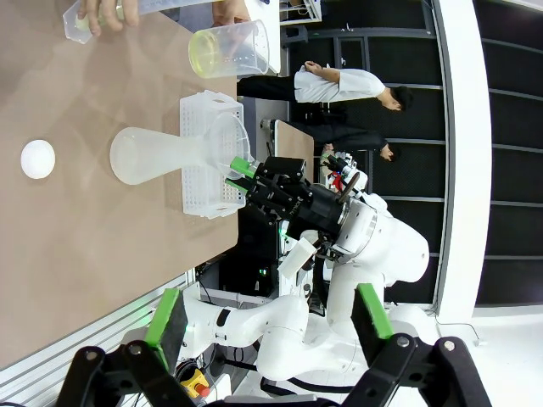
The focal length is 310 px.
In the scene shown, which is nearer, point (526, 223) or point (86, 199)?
point (86, 199)

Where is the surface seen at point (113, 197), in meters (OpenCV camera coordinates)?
(-0.271, -0.020, 0.487)

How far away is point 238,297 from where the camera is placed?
2.139 metres

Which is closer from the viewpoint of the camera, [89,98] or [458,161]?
[89,98]

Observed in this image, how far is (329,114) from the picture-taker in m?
4.214

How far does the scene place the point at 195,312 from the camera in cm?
83.5

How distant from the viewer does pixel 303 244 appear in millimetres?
382

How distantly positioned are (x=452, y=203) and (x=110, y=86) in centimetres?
498.9

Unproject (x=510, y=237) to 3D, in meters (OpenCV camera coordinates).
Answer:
(4.039, 0.475, 4.025)

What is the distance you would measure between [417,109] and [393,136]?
0.630 m

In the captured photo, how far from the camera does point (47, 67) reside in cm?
32.1

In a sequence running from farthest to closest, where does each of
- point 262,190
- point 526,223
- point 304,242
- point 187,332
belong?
1. point 526,223
2. point 187,332
3. point 262,190
4. point 304,242

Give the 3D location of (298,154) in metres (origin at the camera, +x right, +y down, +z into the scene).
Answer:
(0.216, -0.416, 2.301)

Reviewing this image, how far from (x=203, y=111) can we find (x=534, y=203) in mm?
5555

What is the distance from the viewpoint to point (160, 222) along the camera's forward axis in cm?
62.1

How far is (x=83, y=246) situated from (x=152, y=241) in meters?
0.180

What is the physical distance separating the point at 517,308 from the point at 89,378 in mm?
6233

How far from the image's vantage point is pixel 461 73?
392.3 cm

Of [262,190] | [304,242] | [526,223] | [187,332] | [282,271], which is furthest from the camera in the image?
[526,223]

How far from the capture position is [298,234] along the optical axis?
45.9 cm

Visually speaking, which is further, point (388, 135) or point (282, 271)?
point (388, 135)

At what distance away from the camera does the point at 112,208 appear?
1.592ft

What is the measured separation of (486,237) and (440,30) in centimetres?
358.4
